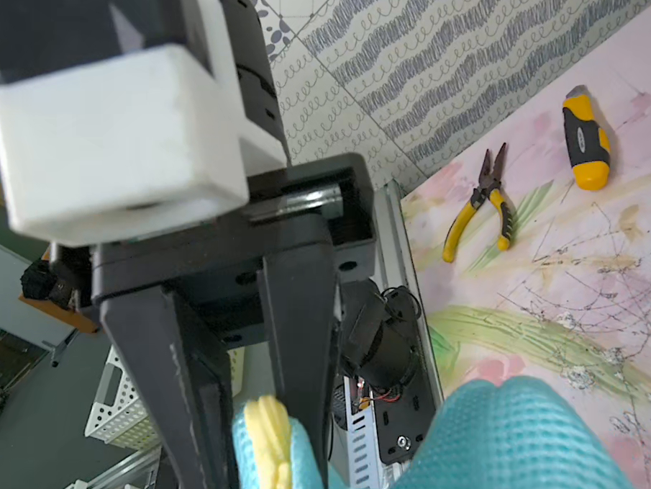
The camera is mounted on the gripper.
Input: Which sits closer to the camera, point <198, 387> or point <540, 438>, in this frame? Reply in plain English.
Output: Depth-wise, of point <198, 387> and point <540, 438>, the nearer is point <540, 438>.
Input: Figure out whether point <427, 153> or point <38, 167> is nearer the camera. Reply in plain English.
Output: The nearer to the camera, of point <38, 167> and point <427, 153>, is point <38, 167>.
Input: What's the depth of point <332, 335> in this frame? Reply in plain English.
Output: Point <332, 335> has a depth from the camera of 14cm.
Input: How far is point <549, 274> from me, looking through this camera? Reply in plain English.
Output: Point <549, 274> sits 49cm from the camera.
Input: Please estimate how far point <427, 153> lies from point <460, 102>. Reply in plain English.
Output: The actual distance between point <427, 153> and point <460, 102> is close to 8cm.
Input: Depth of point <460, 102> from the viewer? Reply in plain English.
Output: Relative to the camera, point <460, 102> sits at a depth of 70cm.
